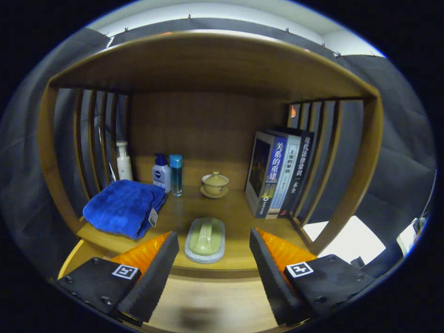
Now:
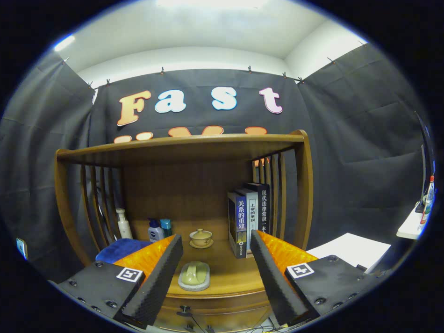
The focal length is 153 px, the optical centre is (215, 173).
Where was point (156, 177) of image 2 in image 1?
[172, 105]
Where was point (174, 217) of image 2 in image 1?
[187, 154]
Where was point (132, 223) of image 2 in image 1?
[134, 160]
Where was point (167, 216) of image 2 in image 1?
[178, 151]
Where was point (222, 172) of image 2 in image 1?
[254, 110]
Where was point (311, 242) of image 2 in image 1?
[314, 211]
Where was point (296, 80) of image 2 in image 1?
[334, 53]
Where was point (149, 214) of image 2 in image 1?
[156, 148]
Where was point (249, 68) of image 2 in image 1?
[286, 29]
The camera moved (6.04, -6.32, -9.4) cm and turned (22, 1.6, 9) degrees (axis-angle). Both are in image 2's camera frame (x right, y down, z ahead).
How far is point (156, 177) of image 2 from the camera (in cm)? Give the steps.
In image 1: (172, 105)
Lens distortion: too large to triangulate
Depth by eye ≈ 60.8 cm
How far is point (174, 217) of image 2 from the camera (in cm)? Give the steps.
In image 1: (187, 154)
Lens distortion: too large to triangulate
Depth by eye ≈ 60.3 cm
